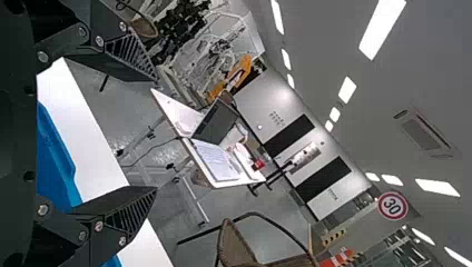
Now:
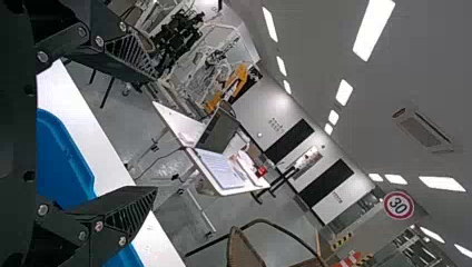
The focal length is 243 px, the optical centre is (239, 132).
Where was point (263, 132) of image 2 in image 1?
[263, 125]
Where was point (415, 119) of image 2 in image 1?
[416, 122]
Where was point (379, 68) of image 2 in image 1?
[384, 68]
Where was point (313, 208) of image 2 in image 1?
[308, 203]
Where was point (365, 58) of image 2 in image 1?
[371, 57]
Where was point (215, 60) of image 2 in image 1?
[219, 50]
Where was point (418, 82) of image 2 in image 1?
[422, 85]
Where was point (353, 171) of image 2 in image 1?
[350, 170]
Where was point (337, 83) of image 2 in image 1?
[341, 81]
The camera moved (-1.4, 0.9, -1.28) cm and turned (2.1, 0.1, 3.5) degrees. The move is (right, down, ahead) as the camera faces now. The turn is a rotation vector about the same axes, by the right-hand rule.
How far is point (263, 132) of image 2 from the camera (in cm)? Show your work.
Match in image 1: (263, 125)
Lens distortion: small
With the camera's turn undone = (263, 125) rotated by (-2.1, -0.1, -3.5) degrees = (262, 132)
Shift in x = 262 - 263 = -1 px, too small to triangulate
Depth by eye ≈ 879.5 cm
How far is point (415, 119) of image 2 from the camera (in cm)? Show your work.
Match in image 1: (416, 122)
Lens distortion: small
With the camera's turn undone = (416, 122) rotated by (-2.1, -0.1, -3.5) degrees = (414, 120)
Shift in x = 414 - 415 = -1 px, too small to triangulate
Depth by eye ≈ 339.2 cm
